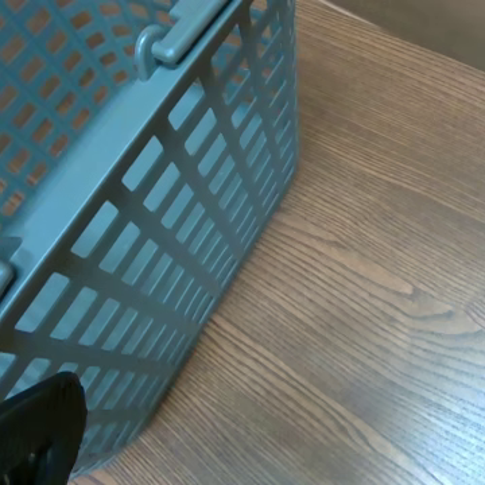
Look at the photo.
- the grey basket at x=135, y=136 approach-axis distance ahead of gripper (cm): 9.1
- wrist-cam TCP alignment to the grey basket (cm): 6.2 left, then 3.7 up
